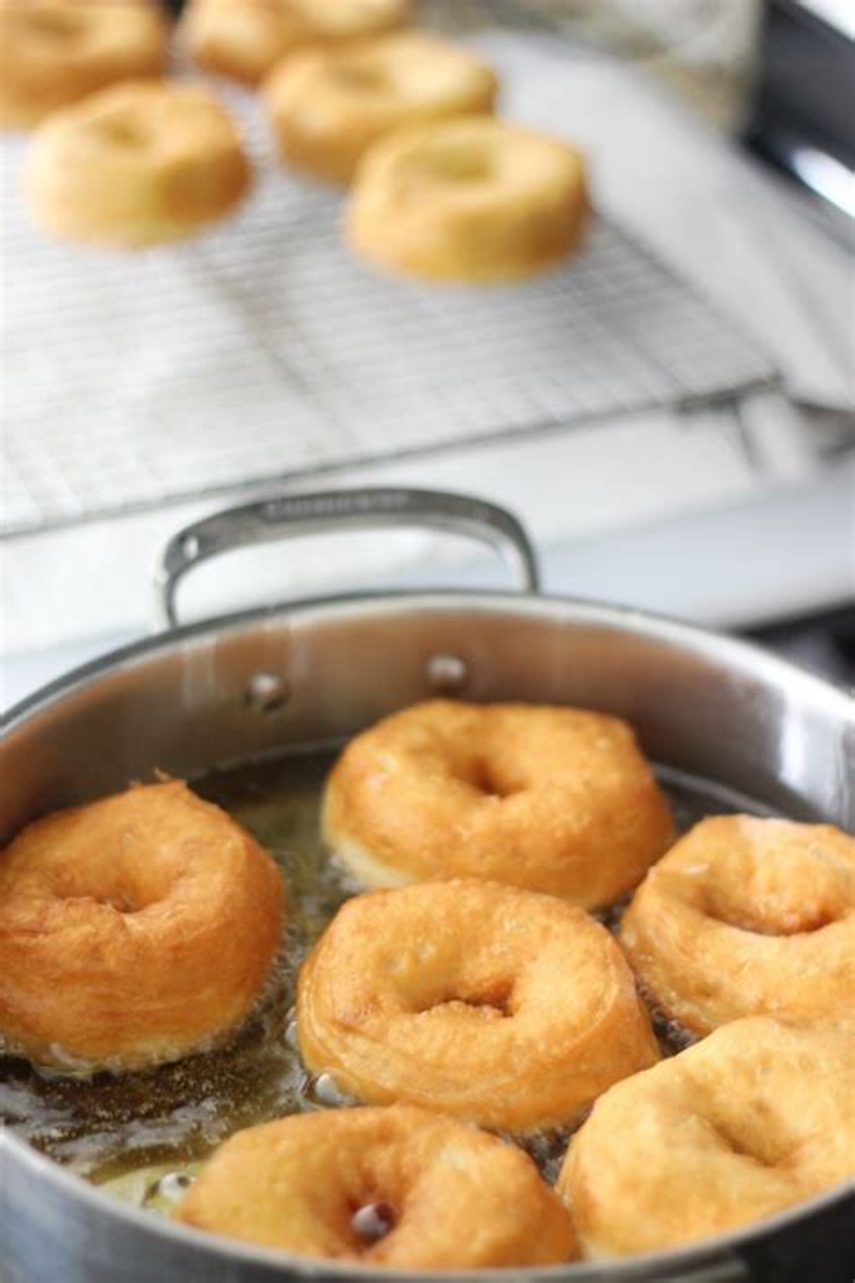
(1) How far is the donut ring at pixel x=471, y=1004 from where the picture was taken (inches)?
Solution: 29.3 in.
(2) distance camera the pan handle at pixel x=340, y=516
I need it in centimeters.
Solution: 83.2 cm.
